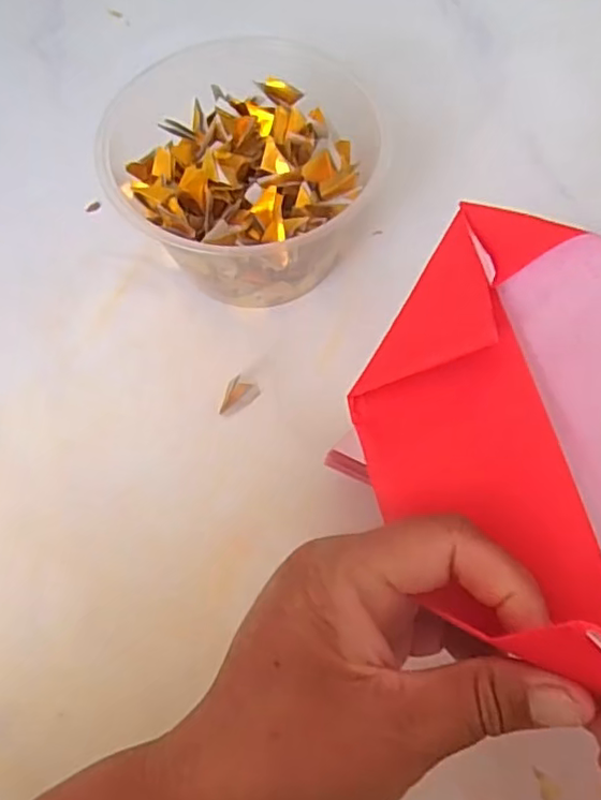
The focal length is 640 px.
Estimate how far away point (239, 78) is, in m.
0.322
